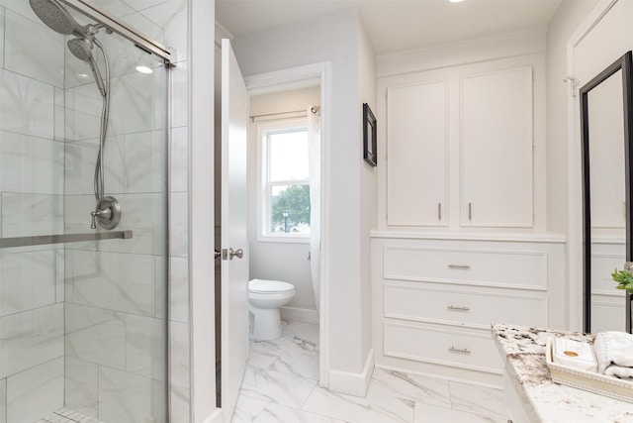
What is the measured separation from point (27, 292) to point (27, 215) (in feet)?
1.16

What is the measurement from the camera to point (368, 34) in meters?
2.25

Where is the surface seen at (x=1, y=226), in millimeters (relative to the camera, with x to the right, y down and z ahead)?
(-1175, 55, 1171)

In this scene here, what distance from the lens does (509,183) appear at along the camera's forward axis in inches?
90.1

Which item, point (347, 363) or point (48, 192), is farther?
point (347, 363)

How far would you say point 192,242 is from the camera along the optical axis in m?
1.44

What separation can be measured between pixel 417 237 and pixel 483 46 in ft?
4.94

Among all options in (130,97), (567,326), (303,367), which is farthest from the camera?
(303,367)

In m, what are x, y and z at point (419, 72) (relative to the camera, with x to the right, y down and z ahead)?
(0.82, -1.10, 2.48)

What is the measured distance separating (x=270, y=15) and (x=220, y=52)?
0.42 metres

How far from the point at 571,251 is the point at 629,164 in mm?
671

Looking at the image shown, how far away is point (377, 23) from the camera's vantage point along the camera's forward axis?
2127mm

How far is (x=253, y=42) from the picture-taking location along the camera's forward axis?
2.24 meters

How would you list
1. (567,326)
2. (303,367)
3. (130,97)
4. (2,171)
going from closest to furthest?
(2,171) → (130,97) → (567,326) → (303,367)

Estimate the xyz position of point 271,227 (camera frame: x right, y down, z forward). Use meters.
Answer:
(-0.50, 0.17, 3.46)

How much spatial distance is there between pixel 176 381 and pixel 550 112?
274 cm

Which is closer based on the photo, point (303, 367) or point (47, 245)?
point (47, 245)

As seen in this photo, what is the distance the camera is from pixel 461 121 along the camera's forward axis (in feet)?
7.82

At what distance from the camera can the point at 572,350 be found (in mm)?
680

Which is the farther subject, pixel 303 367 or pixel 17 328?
pixel 303 367

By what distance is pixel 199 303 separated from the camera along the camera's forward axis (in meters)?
1.48

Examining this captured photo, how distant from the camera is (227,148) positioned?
1.56 metres

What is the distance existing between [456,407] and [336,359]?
72cm
